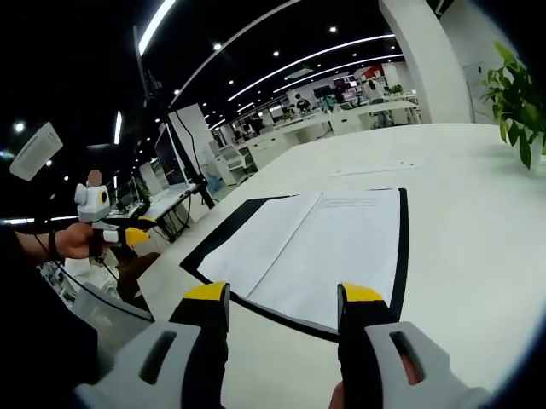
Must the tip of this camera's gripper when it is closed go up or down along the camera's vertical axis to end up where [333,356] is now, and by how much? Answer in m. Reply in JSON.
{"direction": "down", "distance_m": 0.092}

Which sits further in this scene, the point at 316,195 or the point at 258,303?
the point at 316,195

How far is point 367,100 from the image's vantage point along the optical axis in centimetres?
348.2

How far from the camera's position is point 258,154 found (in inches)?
114.60

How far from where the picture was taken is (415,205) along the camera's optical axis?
0.870 feet

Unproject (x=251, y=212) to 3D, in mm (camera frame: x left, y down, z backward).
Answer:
(83, 11, -523)

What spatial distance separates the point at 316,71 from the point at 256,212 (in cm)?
664.0

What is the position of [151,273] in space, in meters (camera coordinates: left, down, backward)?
(0.404, 0.203, -0.438)

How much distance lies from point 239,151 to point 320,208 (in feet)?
10.731

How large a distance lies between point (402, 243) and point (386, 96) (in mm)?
4983

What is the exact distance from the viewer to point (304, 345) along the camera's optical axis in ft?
0.523

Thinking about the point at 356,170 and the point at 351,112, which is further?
the point at 351,112

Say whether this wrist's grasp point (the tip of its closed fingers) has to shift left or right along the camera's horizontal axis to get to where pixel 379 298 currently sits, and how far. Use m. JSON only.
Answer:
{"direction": "right", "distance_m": 0.053}

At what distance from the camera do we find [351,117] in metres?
1.959

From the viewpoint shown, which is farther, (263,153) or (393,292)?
(263,153)

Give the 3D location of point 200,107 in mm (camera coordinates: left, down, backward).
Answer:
(2384, -3029, -4423)

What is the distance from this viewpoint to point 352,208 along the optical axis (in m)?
0.328

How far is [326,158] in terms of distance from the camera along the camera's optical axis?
27.59 inches

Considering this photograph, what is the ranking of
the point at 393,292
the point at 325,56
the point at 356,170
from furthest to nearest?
the point at 325,56
the point at 356,170
the point at 393,292

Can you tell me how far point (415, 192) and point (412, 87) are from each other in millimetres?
7465

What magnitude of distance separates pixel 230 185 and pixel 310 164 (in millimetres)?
3275

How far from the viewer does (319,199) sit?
409mm

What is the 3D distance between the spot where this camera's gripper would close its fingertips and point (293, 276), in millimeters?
126

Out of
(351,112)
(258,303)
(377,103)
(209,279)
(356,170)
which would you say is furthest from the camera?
(377,103)

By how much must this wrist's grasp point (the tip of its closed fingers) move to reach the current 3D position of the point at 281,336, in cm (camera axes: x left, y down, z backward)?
(0.2, 9.3, -5.4)

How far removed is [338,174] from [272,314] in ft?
1.427

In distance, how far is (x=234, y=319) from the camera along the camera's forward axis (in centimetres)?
22.3
